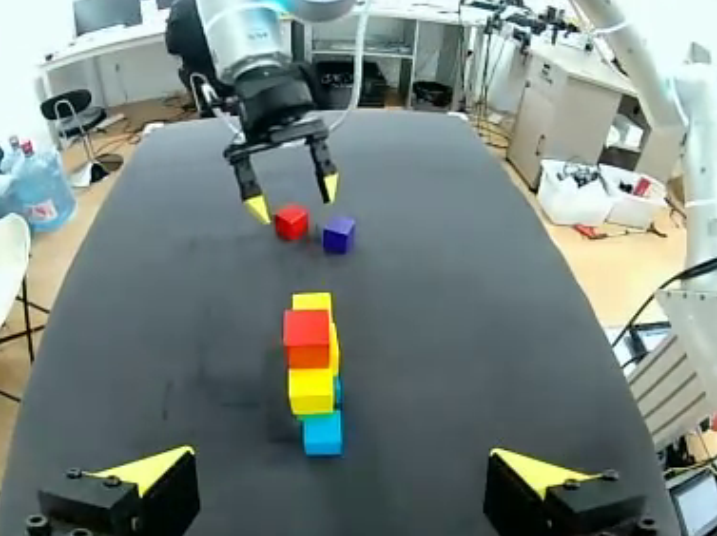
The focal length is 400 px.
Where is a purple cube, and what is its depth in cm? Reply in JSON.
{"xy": [341, 232], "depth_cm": 46.8}
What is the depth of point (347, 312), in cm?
43.0
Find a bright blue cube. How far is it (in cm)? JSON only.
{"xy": [324, 428], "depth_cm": 31.2}
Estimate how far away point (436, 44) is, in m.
2.472
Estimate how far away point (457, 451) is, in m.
0.332
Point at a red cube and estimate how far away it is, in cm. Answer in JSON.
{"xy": [307, 327], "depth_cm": 27.0}
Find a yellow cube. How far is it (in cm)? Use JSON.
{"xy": [310, 386], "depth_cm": 27.4}
